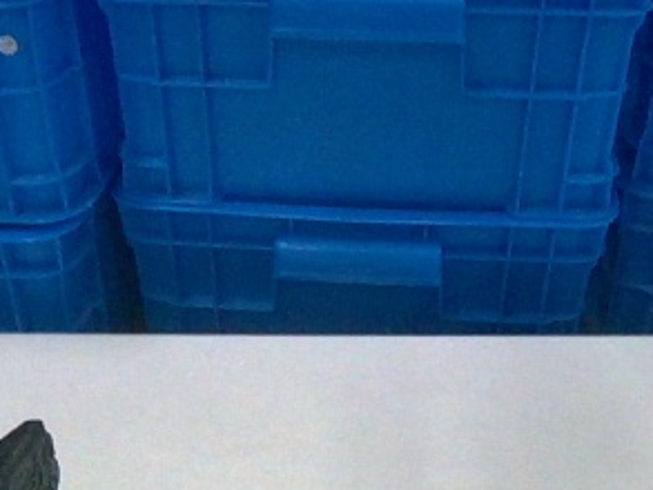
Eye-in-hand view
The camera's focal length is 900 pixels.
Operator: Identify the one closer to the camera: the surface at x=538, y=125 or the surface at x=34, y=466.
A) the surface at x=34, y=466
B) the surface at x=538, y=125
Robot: A
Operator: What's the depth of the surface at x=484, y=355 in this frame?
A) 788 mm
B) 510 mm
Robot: B
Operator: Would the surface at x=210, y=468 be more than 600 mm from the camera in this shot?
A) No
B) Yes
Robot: A
